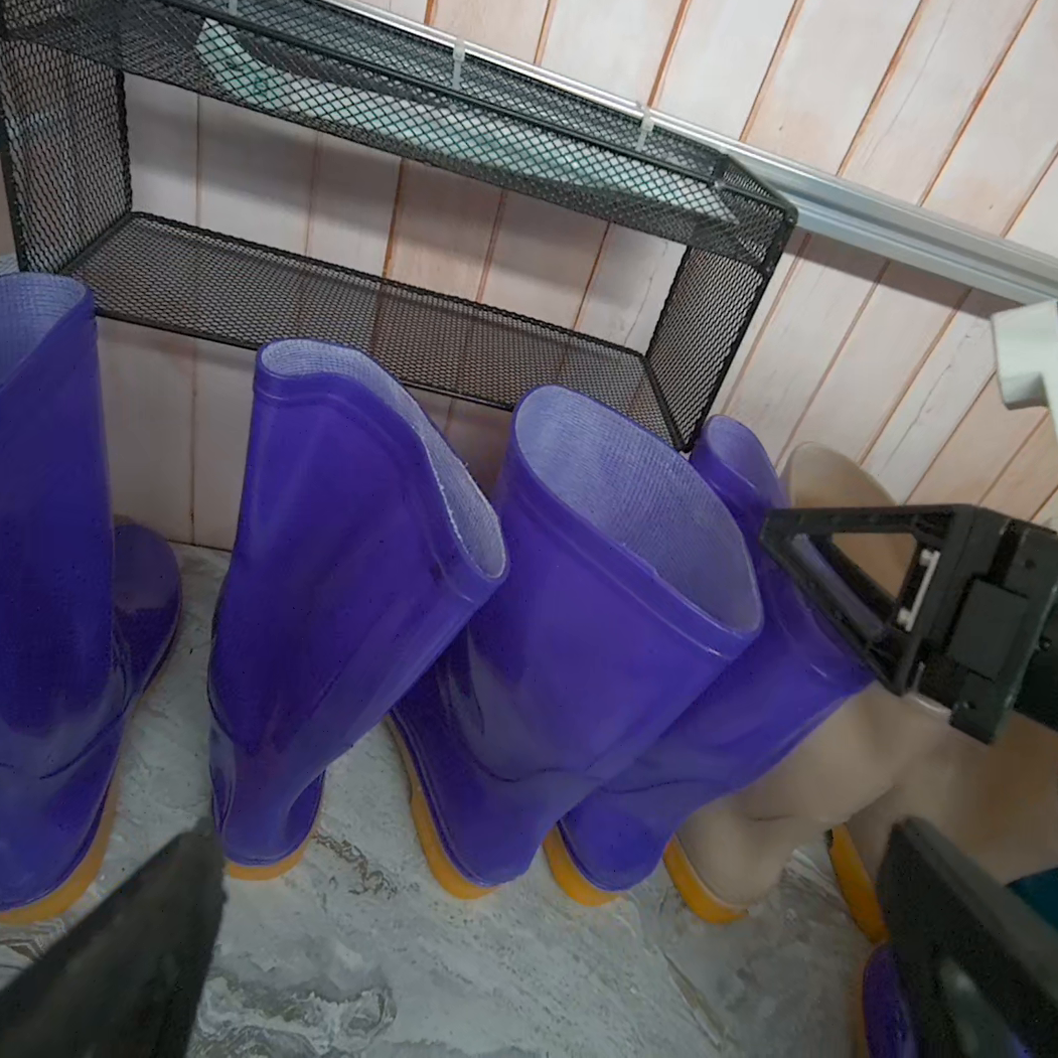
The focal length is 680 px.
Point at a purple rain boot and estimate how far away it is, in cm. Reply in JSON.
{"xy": [625, 611], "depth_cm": 27.4}
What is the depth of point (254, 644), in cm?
34.9
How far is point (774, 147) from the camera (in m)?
0.435
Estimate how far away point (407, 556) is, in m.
0.275
